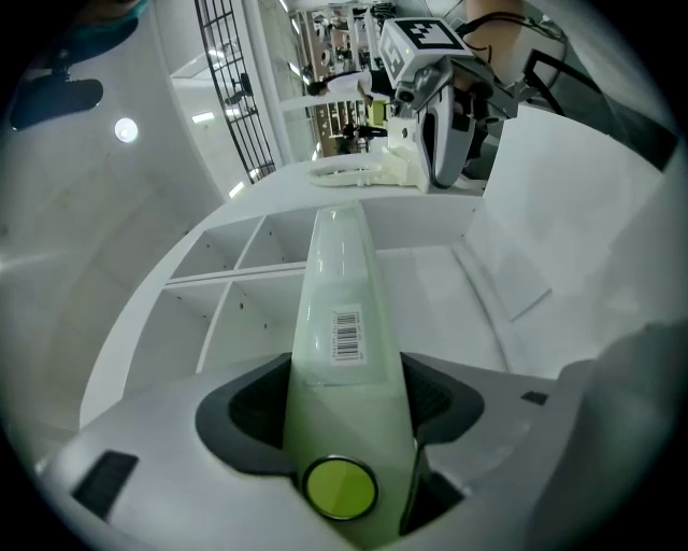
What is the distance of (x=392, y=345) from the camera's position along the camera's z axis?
0.078 meters

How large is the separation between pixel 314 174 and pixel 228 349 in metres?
1.461

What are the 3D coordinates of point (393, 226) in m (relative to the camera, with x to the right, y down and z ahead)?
(0.196, -0.186, 0.605)

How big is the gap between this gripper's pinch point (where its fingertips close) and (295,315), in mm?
408

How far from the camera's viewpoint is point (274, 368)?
6.6cm

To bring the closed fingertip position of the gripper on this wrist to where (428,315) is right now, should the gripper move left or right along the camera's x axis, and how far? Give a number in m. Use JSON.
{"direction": "right", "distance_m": 0.267}

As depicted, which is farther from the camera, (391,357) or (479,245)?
(479,245)

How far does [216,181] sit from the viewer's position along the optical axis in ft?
11.218

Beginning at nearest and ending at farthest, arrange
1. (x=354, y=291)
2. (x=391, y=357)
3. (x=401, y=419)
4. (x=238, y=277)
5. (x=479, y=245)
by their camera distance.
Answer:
1. (x=401, y=419)
2. (x=391, y=357)
3. (x=354, y=291)
4. (x=238, y=277)
5. (x=479, y=245)

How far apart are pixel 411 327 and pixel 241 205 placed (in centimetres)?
157.7

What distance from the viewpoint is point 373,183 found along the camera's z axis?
3.652ft

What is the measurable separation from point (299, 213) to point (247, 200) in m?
1.145

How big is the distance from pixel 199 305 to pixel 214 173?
5020 millimetres

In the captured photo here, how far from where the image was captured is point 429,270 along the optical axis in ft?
1.973

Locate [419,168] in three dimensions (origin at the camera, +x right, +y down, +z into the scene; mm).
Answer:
(532, -741, 960)

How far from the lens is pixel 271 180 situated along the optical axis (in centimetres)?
156.5

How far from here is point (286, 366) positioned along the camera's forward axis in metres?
0.076

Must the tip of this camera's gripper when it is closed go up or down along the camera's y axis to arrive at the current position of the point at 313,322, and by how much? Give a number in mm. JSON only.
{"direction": "up", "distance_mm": 24}

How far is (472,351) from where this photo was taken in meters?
0.390

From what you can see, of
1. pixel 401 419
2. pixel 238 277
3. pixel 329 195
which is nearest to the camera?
pixel 401 419

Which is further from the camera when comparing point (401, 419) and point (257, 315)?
point (257, 315)

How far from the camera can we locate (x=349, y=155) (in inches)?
70.63

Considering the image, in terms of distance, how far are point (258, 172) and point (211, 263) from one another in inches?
168.13

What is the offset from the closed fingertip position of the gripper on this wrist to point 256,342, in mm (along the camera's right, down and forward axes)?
(-246, 134, 282)

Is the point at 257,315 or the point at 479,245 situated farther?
the point at 479,245

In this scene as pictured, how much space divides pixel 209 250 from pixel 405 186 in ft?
4.147

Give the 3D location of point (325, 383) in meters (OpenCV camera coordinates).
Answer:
(-0.009, 0.052, 0.067)
